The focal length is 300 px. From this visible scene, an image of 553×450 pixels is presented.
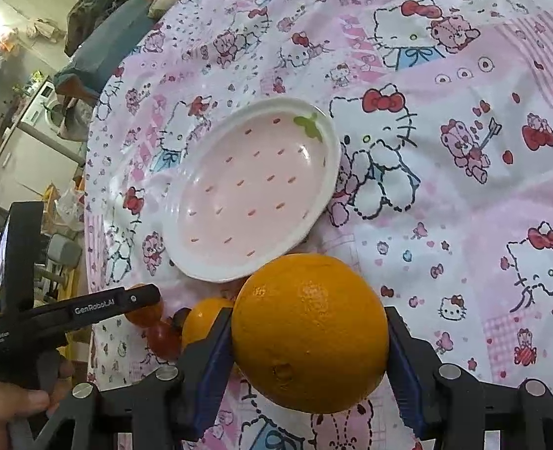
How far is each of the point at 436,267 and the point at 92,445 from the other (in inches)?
7.69

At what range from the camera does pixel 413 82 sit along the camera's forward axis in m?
0.232

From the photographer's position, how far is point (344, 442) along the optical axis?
0.503ft

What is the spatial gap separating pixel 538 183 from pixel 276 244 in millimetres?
211

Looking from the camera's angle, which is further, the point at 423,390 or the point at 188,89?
the point at 188,89

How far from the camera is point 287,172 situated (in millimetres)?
287

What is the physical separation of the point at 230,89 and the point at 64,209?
1.887 m

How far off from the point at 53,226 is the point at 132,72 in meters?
1.764

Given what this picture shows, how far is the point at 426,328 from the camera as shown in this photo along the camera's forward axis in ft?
0.513

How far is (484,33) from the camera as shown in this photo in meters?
0.193

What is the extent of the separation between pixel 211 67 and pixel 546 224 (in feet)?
1.596

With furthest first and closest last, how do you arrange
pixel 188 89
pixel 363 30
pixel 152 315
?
pixel 188 89 > pixel 363 30 > pixel 152 315

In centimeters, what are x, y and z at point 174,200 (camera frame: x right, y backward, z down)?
(-11.3, -32.5, -2.8)

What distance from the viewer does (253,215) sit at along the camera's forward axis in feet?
0.941

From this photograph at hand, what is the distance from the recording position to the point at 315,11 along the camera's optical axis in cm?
33.9

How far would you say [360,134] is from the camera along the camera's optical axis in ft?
0.796

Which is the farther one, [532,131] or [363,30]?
[363,30]

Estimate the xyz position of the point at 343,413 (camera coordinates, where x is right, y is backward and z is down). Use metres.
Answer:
(0.041, -0.167, 0.122)

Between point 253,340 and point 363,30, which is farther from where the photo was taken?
point 363,30

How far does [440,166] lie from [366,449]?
19.9 cm

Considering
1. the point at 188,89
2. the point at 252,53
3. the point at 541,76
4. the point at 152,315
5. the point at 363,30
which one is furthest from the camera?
the point at 188,89

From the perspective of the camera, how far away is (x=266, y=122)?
1.044ft

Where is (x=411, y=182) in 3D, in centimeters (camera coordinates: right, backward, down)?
(9.6, -20.2, -3.2)
